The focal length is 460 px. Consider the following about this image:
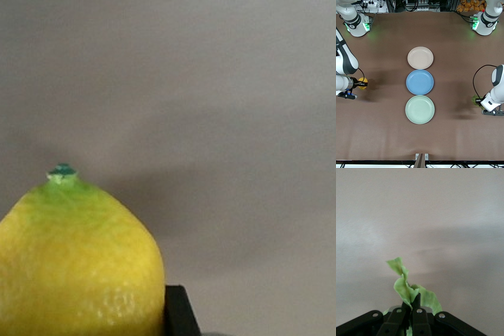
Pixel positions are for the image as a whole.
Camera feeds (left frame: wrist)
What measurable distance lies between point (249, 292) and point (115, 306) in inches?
4.99

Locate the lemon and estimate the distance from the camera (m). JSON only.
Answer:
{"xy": [72, 306], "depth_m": 0.125}

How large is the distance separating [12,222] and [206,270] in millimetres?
118

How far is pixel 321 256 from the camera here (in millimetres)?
231

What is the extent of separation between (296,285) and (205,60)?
12.6 cm

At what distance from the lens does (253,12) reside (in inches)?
6.61

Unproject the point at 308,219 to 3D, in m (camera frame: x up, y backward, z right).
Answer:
(-0.023, -0.219, 0.062)

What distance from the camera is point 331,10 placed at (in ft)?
0.556

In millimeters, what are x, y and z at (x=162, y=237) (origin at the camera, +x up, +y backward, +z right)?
(-32, -220, -3)

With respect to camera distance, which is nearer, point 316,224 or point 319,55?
point 319,55

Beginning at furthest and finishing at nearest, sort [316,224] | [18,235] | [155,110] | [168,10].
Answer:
1. [316,224]
2. [155,110]
3. [168,10]
4. [18,235]

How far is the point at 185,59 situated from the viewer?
17.5 cm

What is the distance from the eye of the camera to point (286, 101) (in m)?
0.187

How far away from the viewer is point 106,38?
16.9 cm

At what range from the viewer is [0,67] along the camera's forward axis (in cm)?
17.2

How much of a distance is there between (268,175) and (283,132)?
2.1 cm

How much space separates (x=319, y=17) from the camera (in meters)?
0.171
